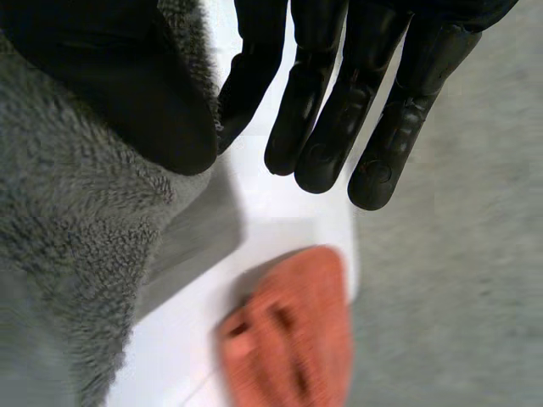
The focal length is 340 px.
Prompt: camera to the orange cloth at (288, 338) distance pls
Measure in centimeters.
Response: 24

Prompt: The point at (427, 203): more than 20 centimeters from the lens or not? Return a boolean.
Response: true

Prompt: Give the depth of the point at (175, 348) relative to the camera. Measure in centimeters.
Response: 23

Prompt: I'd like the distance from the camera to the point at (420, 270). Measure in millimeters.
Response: 587

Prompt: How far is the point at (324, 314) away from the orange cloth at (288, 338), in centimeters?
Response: 10

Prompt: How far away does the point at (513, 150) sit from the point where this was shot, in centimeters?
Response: 48

